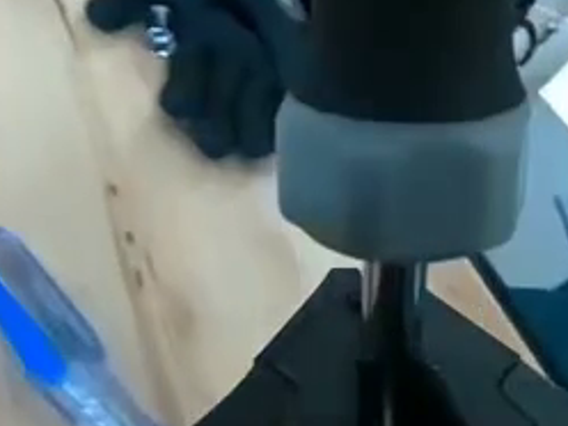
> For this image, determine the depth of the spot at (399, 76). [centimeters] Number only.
7.0
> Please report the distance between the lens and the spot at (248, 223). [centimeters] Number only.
35.4
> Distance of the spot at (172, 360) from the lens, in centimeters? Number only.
27.5
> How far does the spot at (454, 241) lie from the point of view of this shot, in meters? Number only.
0.075
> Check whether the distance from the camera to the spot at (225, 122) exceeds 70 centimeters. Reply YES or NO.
NO
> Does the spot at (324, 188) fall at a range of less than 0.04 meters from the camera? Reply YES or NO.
NO
